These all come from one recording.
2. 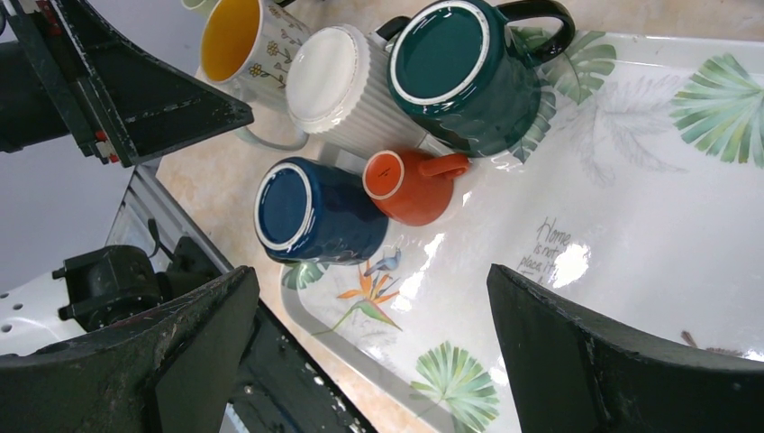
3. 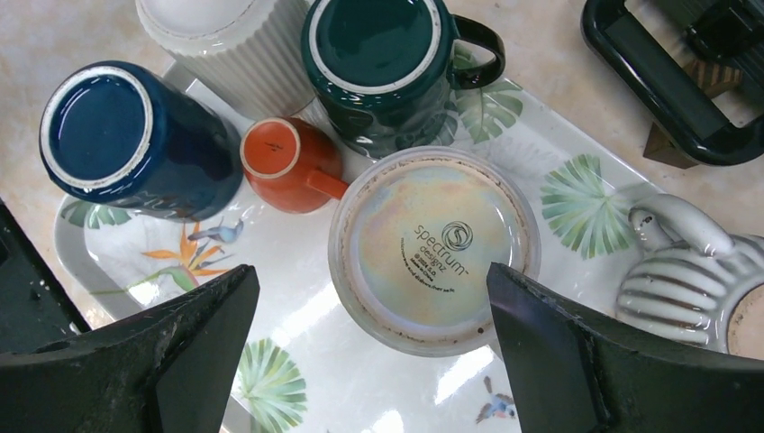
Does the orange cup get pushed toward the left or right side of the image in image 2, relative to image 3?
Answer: right
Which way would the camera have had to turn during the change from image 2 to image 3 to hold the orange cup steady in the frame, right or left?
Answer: left
